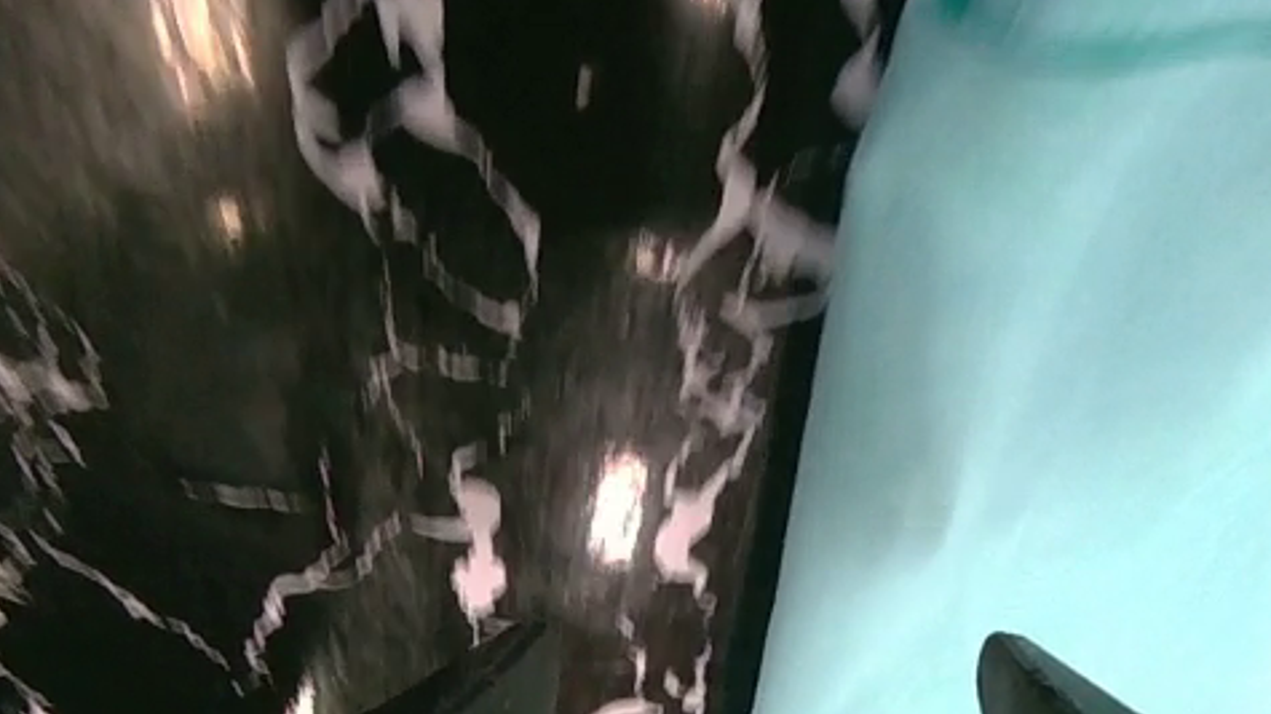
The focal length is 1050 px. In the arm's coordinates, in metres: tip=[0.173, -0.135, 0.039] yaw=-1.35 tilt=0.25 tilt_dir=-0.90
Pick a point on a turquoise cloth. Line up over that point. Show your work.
Turquoise cloth: at (1224, 370)
Spot straight below the gripper: (726, 506)
Offset right in the image ≈ 0.074 m
Offset up in the image ≈ 0.027 m
Image right, in the arm's axes = (cos(yaw), sin(yaw)) = (cos(-1.35), sin(-1.35)) = (0.219, -0.976)
Image up, in the arm's axes = (-sin(yaw), cos(yaw)) = (0.976, 0.219)
Move = offset right * image right + offset up * image up = 0.074 * (0.219, -0.976) + 0.027 * (0.976, 0.219) = (0.043, -0.066) m
New position = tip + move = (0.173, -0.135) + (0.043, -0.066) = (0.216, -0.201) m
Length of the move = sqrt(0.043^2 + (-0.066)^2) = 0.079 m
Lined up before moving (within 0.02 m)? 0.079 >= 0.02, so no
